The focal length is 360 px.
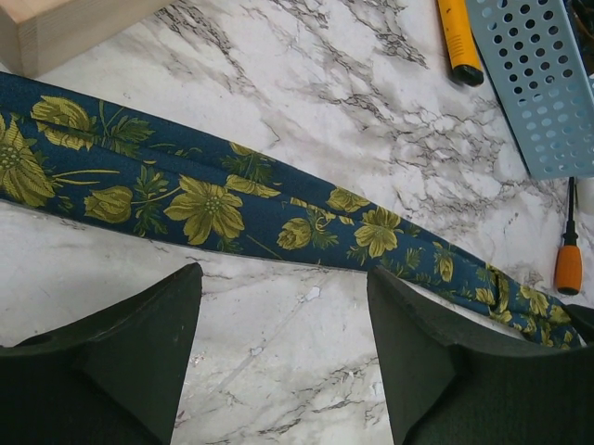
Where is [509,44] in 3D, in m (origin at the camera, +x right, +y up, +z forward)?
(0.216, 0.188, 0.372)

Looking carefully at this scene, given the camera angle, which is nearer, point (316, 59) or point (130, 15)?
point (130, 15)

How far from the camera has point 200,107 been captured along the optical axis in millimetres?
210

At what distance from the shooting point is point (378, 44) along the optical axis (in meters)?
0.304

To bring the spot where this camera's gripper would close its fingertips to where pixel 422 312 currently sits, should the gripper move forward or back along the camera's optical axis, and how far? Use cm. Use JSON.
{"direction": "back", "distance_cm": 5.6}

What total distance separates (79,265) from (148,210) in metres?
0.040

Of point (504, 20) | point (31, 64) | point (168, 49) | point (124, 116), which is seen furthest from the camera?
point (504, 20)

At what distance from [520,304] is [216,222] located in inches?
13.19

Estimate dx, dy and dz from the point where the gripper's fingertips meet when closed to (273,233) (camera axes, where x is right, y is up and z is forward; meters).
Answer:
(-0.009, 0.015, 0.069)

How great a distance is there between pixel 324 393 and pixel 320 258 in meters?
0.094

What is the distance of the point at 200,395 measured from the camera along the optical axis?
0.654ft

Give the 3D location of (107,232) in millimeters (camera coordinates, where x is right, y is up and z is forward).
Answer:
(-95, -3, 178)

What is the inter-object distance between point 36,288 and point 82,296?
1.8 centimetres

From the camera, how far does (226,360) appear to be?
0.687ft

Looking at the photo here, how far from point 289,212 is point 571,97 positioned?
338 mm

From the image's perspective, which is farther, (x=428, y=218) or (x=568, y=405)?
(x=428, y=218)

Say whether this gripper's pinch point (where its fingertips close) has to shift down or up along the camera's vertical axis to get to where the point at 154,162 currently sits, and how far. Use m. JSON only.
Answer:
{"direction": "up", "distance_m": 0.052}

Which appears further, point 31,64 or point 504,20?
point 504,20

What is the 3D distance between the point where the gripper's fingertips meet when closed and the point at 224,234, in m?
0.067

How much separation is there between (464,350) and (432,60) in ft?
1.152

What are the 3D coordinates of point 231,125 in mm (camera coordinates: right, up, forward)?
(-42, 62, 221)

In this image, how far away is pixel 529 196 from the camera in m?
0.448

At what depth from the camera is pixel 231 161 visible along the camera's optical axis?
0.209 m

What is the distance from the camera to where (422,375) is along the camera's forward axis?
0.082 meters

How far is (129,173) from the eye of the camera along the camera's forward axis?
0.172 meters

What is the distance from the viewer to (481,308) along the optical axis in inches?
13.49

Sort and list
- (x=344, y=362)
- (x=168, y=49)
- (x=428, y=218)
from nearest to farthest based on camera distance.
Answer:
1. (x=168, y=49)
2. (x=344, y=362)
3. (x=428, y=218)
